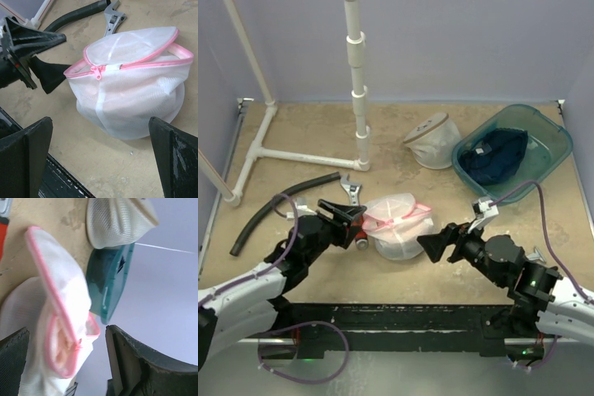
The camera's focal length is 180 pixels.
What forward distance along the approach axis separates the fingertips from the laundry bag at pixel column 63, row 292? (in mm) A rough figure will do. 41
In the left-right direction, how far is the laundry bag at pixel column 63, row 292 from the fingers? (in mm) A rough figure will do. Positive means right. -8
